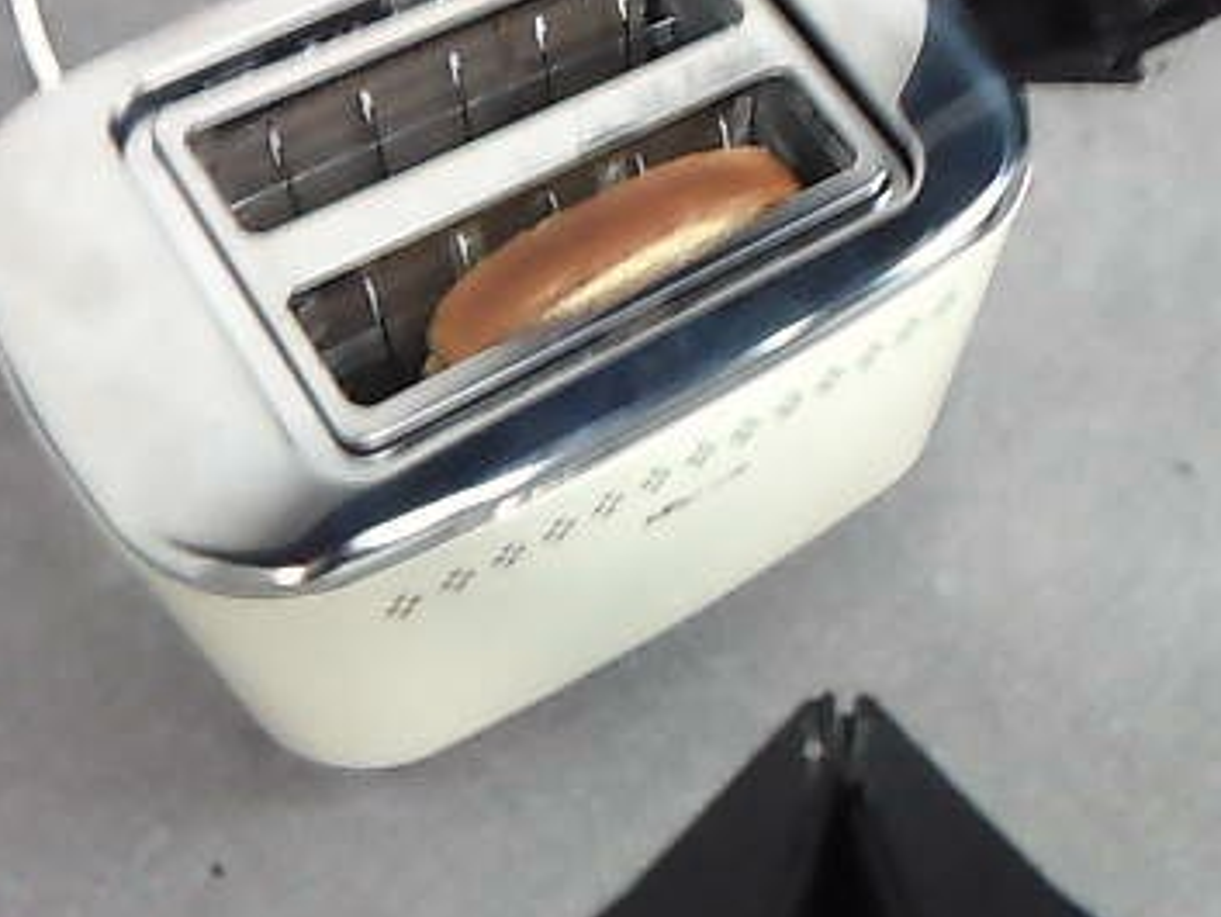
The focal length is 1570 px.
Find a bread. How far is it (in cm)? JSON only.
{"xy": [586, 257], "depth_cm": 36.9}
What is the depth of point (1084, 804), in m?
0.52
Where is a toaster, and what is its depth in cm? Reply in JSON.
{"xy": [226, 219], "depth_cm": 36.7}
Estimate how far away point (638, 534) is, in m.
0.41
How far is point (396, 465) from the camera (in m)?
0.34
